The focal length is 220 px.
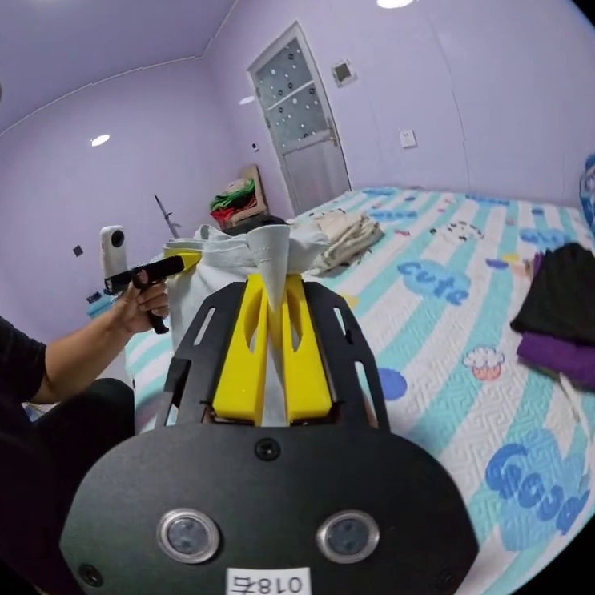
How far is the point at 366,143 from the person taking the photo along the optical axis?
1.329m

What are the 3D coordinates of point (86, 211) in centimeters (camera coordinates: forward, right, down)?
(174.9, -243.1, -95.9)

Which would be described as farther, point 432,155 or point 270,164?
point 270,164

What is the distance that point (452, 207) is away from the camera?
0.904 metres

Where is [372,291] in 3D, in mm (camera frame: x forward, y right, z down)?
(587, 201, -13)

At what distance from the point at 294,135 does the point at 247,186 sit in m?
0.909

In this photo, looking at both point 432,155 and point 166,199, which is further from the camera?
point 166,199

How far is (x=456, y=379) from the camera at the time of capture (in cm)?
32.6

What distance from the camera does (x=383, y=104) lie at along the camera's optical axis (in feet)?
3.413

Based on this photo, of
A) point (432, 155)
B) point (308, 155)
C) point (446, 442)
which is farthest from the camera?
point (308, 155)

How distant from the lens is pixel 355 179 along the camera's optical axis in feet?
5.240

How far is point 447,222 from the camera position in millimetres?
799

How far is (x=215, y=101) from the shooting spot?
2161mm

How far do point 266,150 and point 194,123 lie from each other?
111.8 cm

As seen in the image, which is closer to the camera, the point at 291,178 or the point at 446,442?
the point at 446,442

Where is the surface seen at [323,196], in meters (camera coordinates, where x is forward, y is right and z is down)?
(1.982, 0.263, -0.941)

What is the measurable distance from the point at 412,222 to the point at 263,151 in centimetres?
206.0

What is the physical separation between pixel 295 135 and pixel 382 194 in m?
1.102

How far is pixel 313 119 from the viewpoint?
1510 millimetres

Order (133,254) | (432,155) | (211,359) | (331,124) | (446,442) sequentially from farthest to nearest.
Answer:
(133,254)
(331,124)
(432,155)
(446,442)
(211,359)

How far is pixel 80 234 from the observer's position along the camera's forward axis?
177.3 centimetres

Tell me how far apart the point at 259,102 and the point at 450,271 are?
7.913ft

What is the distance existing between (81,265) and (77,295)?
0.389 meters
